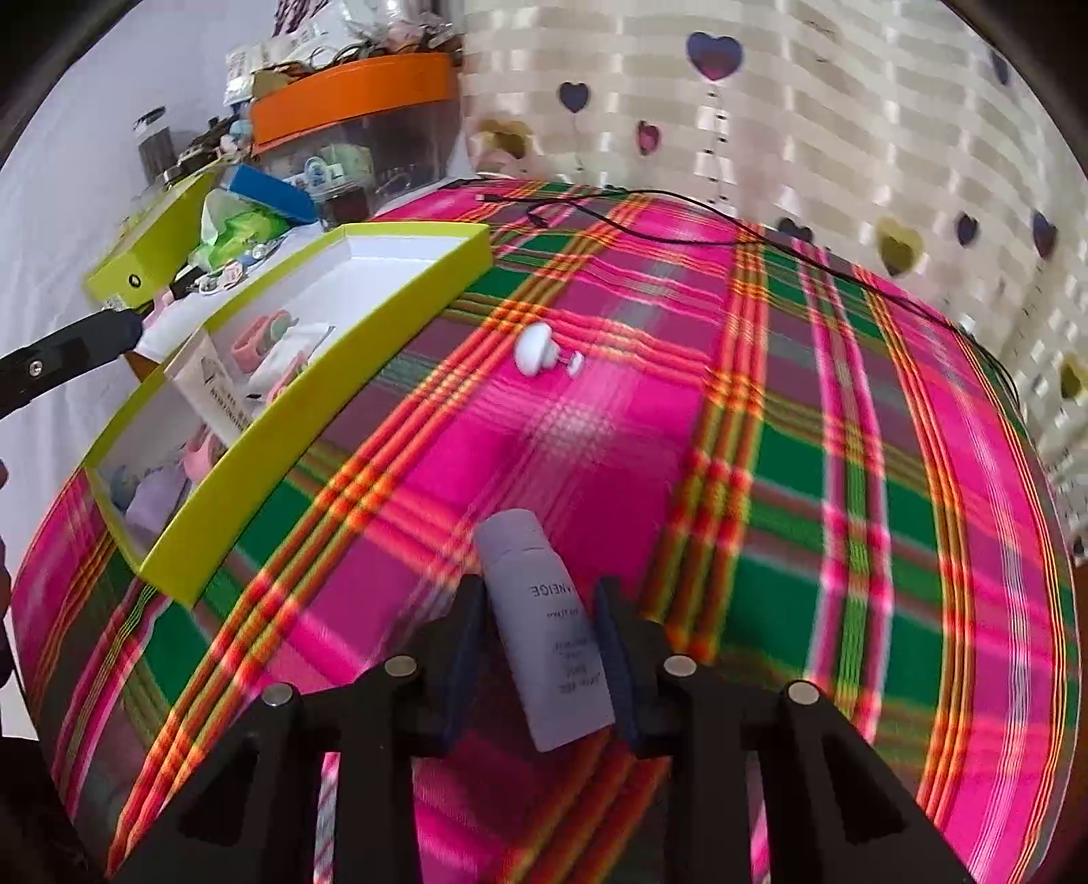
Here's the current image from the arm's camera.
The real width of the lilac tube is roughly 1.0 in.
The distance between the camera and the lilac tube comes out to 4.1 in.
